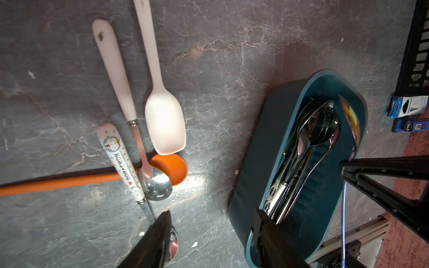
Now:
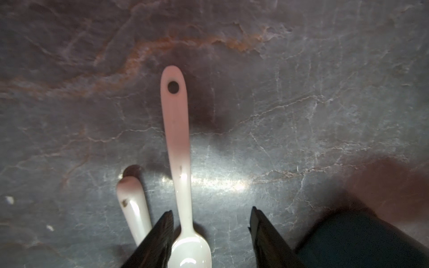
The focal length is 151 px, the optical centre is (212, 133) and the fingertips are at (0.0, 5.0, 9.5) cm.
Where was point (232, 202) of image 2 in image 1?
[192, 68]
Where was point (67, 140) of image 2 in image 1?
out of view
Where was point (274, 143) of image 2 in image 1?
[212, 14]
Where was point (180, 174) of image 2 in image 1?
[144, 9]
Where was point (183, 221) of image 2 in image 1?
[153, 71]
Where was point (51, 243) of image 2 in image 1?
[32, 94]
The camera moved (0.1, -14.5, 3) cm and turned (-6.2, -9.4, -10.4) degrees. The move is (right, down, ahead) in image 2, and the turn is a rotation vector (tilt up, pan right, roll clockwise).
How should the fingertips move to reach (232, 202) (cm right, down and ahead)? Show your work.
In image 1: (192, 68)
Lens distortion: small
With the camera's turn undone = (192, 68) rotated by (6.2, 9.4, 10.4) degrees = (231, 47)
Parallax in y = 47 - 202 = -155 px
Pixels from centre = 47 - 133 = -86 px
Depth = (focal length * move down - pixels from centre * move ahead) / parallax = (151 * (-14.5) - (-86) * 3) / (-155) = (-2189.5 - (-258)) / (-155) = -1931.5 / (-155) = 12.5 cm
Right of the camera ~ 1.6 cm
Down from the camera ~ 5.4 cm
Offset = (right, down, depth) - fingertips = (1.6, 5.4, 12.5) - (0.0, 5.0, 9.5) = (1.6, 0.4, 3.0) cm
Would the fingertips close on that exact spot? no
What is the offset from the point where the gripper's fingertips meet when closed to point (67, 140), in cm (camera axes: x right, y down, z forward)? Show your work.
In image 1: out of view, so can't triangulate
Depth ~ 8.9 cm
Right of the camera = (x - centre x) * depth / focal length = (67 - 212) * 8.9 / 151 = -8.5 cm
Down from the camera = (y - centre y) * depth / focal length = (140 - 133) * 8.9 / 151 = 0.4 cm
Offset = (right, down, depth) - fingertips = (-8.5, 0.4, 8.9) - (0.0, 5.0, 9.5) = (-8.5, -4.6, -0.6) cm
Would the fingertips close on that exact spot? no
